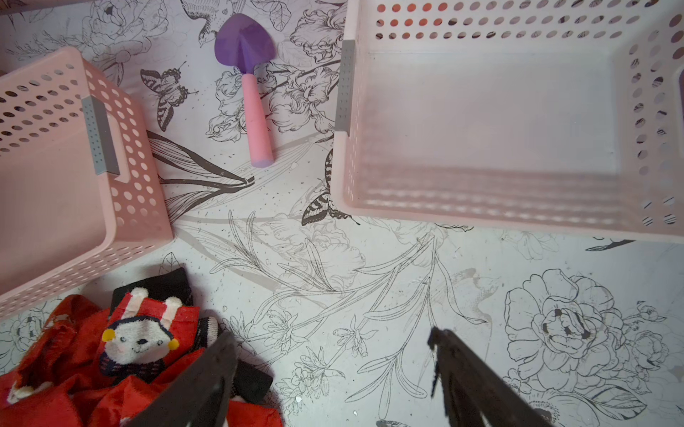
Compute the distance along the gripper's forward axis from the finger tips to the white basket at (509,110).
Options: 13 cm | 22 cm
22 cm
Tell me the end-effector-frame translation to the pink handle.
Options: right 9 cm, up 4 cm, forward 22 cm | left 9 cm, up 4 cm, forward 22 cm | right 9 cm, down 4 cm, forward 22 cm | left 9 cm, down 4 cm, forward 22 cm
left 9 cm, up 4 cm, forward 22 cm
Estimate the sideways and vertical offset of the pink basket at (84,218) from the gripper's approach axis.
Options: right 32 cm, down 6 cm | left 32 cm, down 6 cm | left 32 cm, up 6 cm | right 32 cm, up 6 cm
left 32 cm, down 6 cm
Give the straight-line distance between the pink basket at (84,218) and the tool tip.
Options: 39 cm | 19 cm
39 cm
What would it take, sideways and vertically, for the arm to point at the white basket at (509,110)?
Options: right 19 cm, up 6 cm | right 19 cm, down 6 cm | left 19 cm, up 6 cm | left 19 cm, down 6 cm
right 19 cm, up 6 cm
